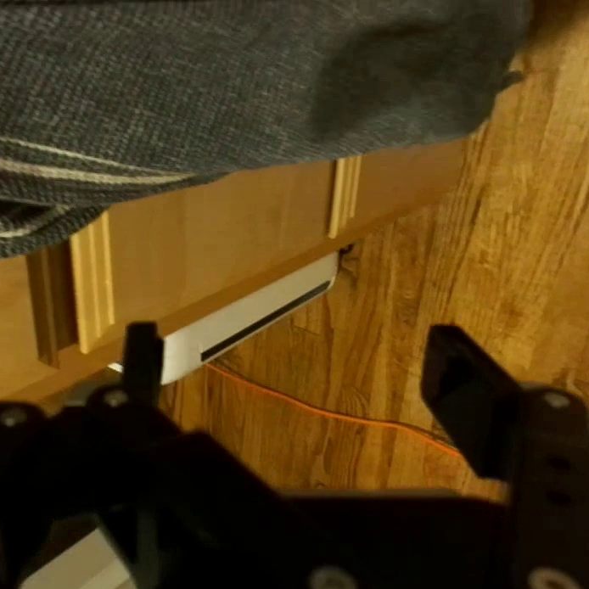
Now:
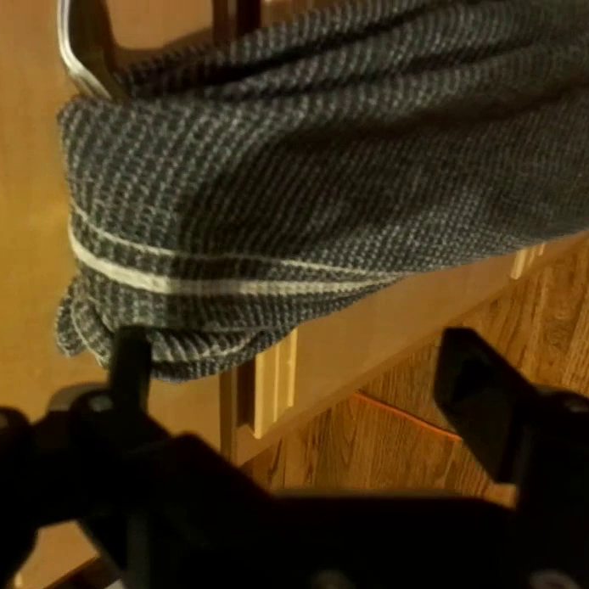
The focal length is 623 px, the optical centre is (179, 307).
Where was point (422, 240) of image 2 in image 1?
[165, 142]
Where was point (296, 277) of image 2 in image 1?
[55, 162]
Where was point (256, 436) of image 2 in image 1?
[83, 351]
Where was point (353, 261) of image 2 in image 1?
[104, 153]
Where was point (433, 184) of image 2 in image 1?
[172, 98]
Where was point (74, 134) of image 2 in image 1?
out of view
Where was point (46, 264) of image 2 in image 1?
out of view
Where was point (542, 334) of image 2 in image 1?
[394, 312]
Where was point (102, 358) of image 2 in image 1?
out of view
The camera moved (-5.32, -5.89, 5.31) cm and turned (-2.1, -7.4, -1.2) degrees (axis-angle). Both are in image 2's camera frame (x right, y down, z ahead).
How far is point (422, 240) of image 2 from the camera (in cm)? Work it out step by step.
Same point in image 1: (165, 142)
Lens distortion: small
With the camera's turn undone = (165, 142) rotated by (2.1, 7.4, 1.2) degrees = (250, 117)
Shift in x = 250 − 422 = -172 px
Pixels from centre = 250 − 179 = 71 px
Depth = (focal length × move right − pixels from centre × move ahead) / shift = (623 × (-5.32) − 71 × 5.31) / (-172) = (-3314.36 − 377.01) / (-172) = -3691.37 / (-172) = 21.5 cm
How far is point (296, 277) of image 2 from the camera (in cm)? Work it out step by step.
Same point in image 1: (55, 162)
Lens distortion: small
With the camera's turn undone = (55, 162) rotated by (2.1, 7.4, 1.2) degrees = (140, 139)
Shift in x = 140 − 296 = -156 px
Pixels from centre = 140 − 179 = -39 px
Depth = (focal length × move right − pixels from centre × move ahead) / shift = (623 × (-5.32) − (-39) × 5.31) / (-156) = (-3314.36 − (-207.09)) / (-156) = -3107.27 / (-156) = 19.9 cm
